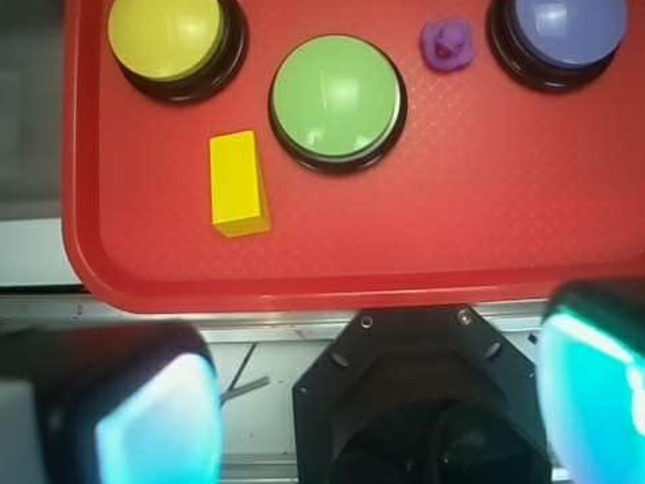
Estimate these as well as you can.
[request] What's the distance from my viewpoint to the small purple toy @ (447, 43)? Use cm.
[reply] roughly 26.5 centimeters
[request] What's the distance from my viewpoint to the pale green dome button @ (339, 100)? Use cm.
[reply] roughly 25.7 centimeters
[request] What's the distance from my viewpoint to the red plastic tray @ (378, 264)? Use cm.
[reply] roughly 27.9 centimeters
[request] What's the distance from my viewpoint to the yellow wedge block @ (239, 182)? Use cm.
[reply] roughly 26.6 centimeters
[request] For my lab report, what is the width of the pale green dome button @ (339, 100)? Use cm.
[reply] roughly 8.0 centimeters
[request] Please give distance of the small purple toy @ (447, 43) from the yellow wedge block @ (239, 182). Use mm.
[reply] roughly 149 millimeters
